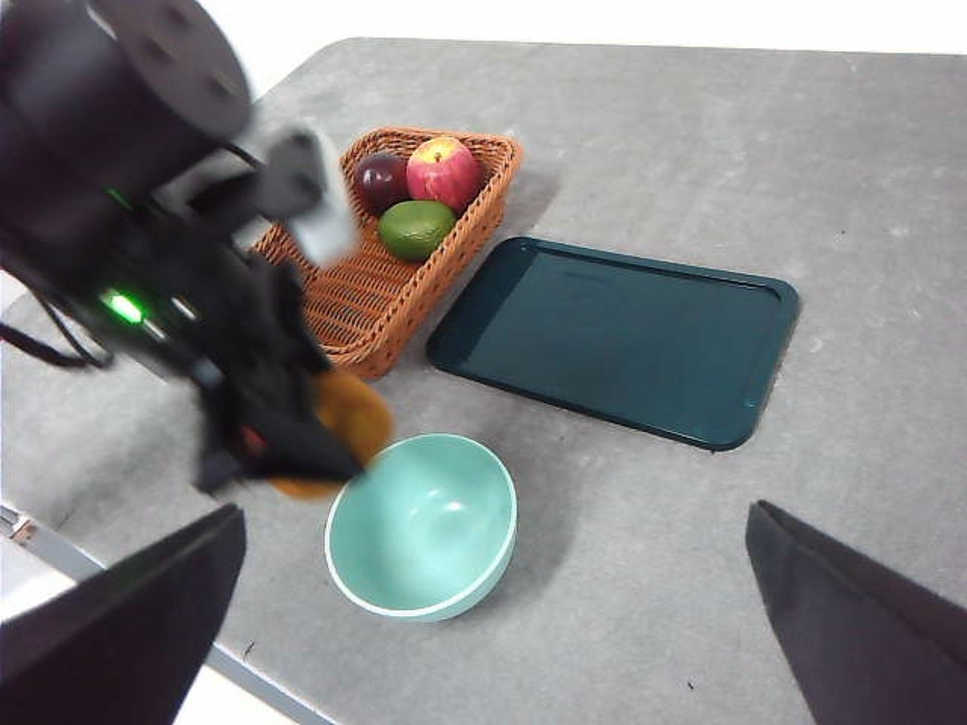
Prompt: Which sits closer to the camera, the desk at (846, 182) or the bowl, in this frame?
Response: the bowl

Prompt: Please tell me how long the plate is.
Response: 26.8 centimeters

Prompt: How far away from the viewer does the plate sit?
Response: 53.5 centimeters

